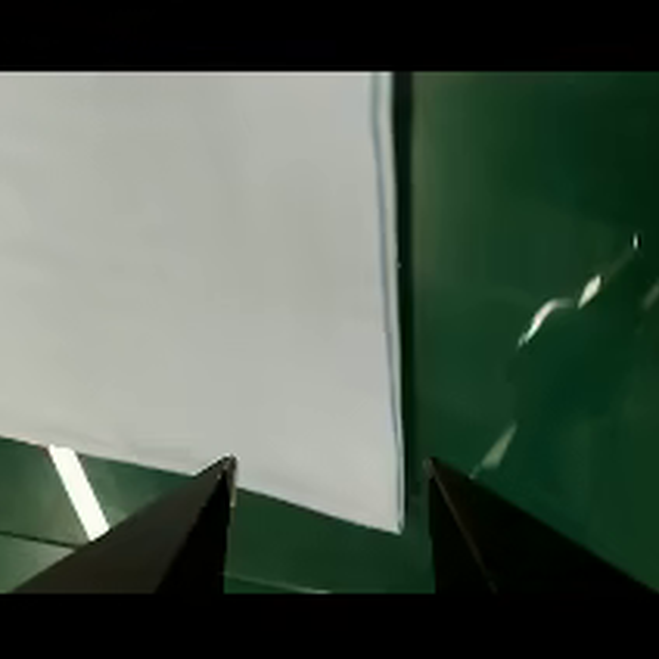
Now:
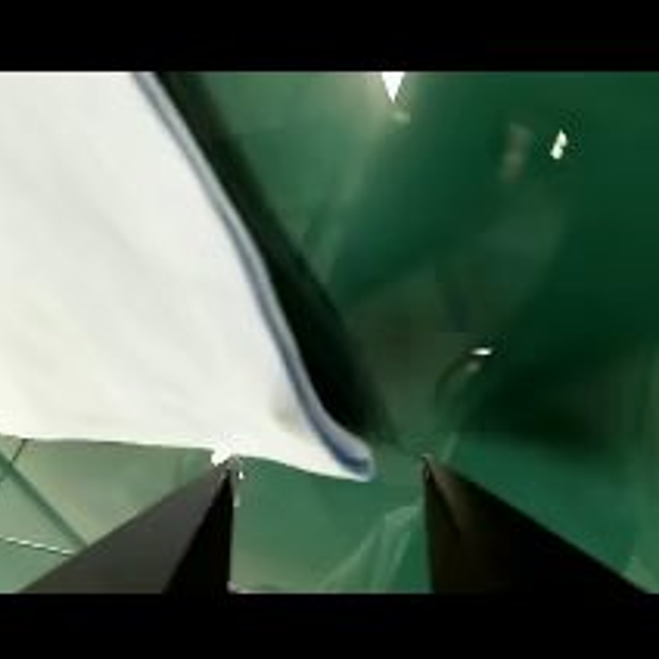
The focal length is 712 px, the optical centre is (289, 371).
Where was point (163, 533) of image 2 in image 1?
on the gripper
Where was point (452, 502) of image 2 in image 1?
on the gripper
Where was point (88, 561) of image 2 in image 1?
on the gripper
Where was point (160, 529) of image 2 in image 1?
on the gripper
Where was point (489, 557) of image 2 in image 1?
on the gripper
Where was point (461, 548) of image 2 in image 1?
on the gripper
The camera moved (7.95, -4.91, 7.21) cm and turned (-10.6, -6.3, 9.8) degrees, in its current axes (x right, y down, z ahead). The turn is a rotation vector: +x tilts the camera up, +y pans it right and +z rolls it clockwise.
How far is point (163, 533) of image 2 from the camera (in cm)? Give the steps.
Same point in image 1: it moves with the camera, so can't triangulate
Depth ≈ 12.3 cm
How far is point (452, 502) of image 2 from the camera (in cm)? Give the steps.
Same point in image 1: it moves with the camera, so can't triangulate
Depth ≈ 14.7 cm
